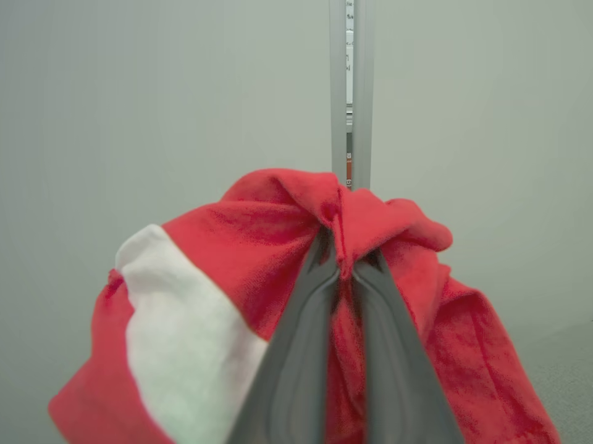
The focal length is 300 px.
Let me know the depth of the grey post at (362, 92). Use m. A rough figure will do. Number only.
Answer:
0.49
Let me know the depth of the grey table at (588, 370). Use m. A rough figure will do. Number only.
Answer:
0.46
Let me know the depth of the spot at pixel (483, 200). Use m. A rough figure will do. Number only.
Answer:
0.58
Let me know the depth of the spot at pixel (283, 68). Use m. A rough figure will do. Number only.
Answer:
0.46
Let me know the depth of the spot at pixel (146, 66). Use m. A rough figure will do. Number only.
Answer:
0.45
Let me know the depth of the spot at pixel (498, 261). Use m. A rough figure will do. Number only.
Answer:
0.63
